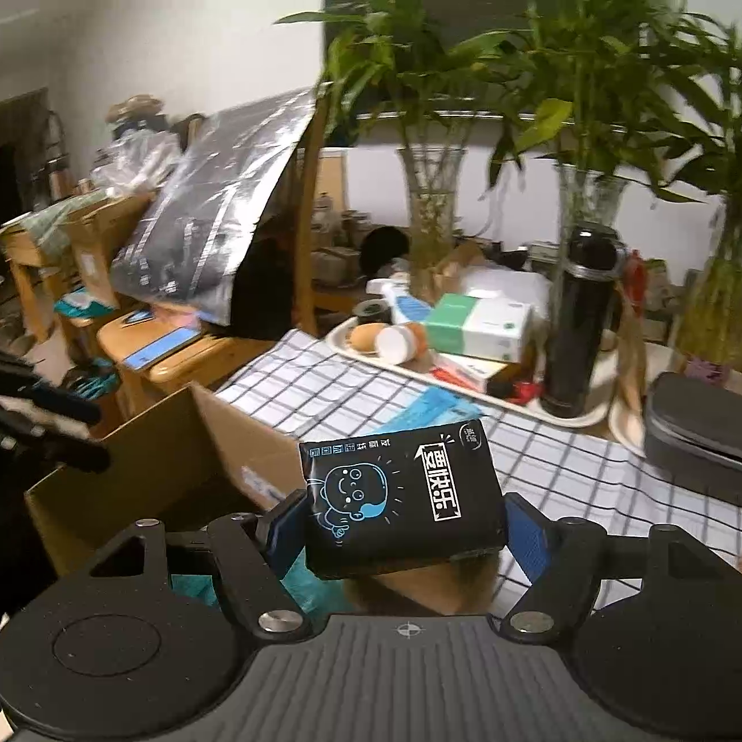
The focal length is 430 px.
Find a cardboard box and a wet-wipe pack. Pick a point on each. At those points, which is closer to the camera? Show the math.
Cardboard box: at (193, 459), depth ≈ 31.6 cm
Wet-wipe pack: at (399, 500), depth ≈ 12.2 cm
Depths: 12.2 < 31.6
Closer: wet-wipe pack
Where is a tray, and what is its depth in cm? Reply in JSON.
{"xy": [415, 369], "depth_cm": 61.5}
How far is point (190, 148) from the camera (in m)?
0.895
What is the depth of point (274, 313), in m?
0.846
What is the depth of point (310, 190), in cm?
82.4
